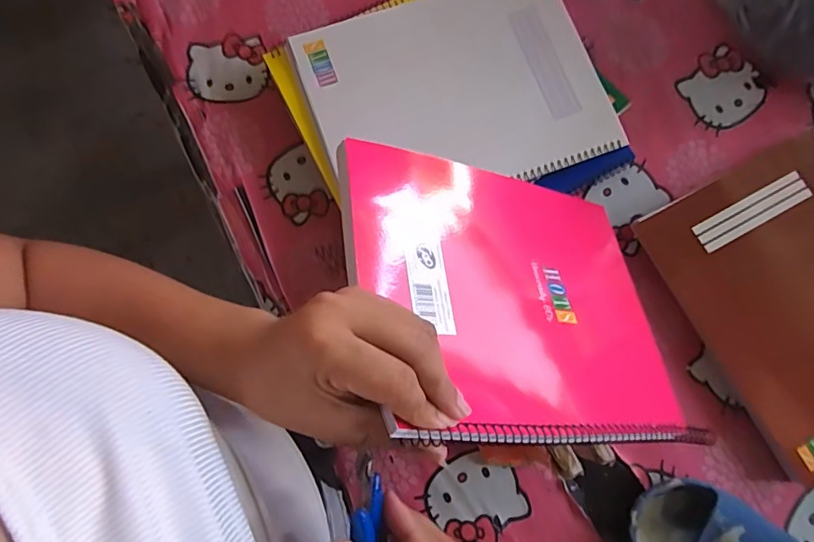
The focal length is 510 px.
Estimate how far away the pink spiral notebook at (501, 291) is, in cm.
34.2
